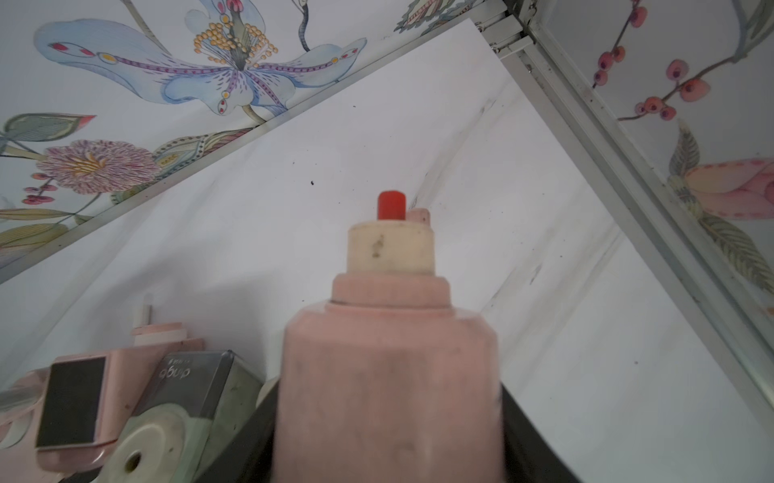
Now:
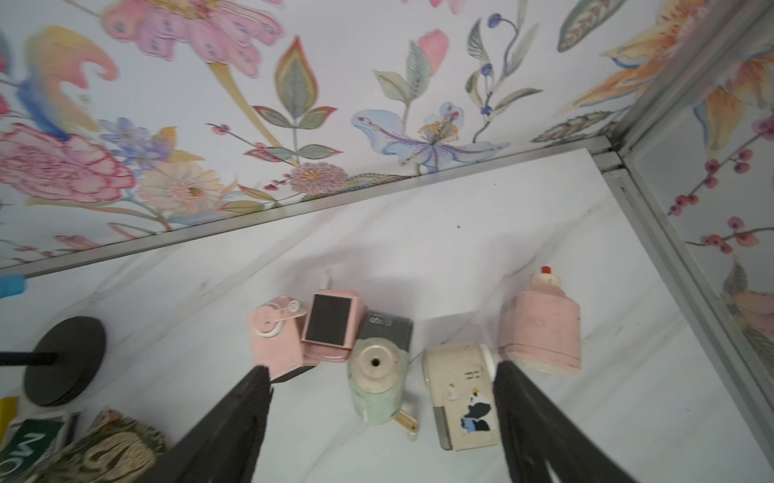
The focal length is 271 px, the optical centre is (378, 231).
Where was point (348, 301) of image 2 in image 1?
[102, 362]
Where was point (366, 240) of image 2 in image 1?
[194, 237]
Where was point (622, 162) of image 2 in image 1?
[524, 28]
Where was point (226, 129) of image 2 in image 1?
out of view
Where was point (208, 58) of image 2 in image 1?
out of view
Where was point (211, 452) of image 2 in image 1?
on the gripper
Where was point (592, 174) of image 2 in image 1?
[483, 55]
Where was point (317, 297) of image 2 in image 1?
[54, 370]
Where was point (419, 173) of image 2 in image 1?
[260, 119]
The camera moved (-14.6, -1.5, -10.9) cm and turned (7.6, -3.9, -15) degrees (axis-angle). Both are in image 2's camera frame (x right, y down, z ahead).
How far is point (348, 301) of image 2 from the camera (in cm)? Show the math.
Same point in image 1: (102, 362)
Lens distortion: small
Without the rotation = (102, 362) rotated by (-7.6, 3.9, 15) degrees = (96, 323)
Parallax in x = 96 - 348 = -252 px
Pixels from centre = 96 - 378 = -282 px
Depth = (focal length × move right - pixels from centre × move ahead) / parallax = (271 × (-14.6) - (-282) × (-10.9)) / (-252) = (-3956.6 - 3073.8) / (-252) = -7030.4 / (-252) = 27.9 cm
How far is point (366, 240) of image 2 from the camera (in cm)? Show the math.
Same point in image 1: (194, 237)
Lens distortion: small
Without the rotation = (194, 237) rotated by (-7.6, 3.9, 15) degrees = (219, 228)
Parallax in x = 219 - 366 = -147 px
Pixels from centre = 219 - 378 = -159 px
Depth = (focal length × move right - pixels from centre × move ahead) / parallax = (271 × (-14.6) - (-159) × (-10.9)) / (-147) = (-3956.6 - 1733.1) / (-147) = -5689.7 / (-147) = 38.7 cm
